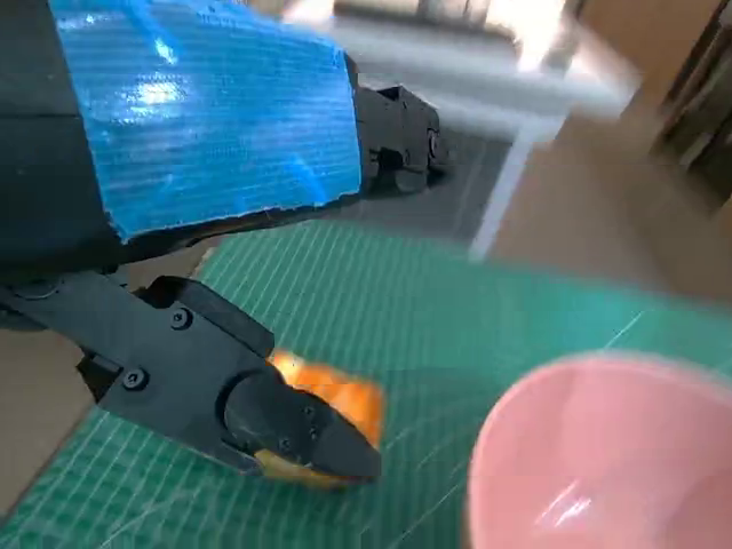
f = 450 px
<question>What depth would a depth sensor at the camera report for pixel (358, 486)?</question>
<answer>0.24m</answer>
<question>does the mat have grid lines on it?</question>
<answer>yes, it does</answer>
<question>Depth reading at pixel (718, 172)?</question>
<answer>2.16m</answer>
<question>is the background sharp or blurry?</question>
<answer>pretty blurry</answer>
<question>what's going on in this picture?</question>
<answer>a black robot gripper with blue tape on it is over a green gridded mat, next to an orange object and a pink bowl or cup.</answer>
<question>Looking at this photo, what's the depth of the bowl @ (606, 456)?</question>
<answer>0.24m</answer>
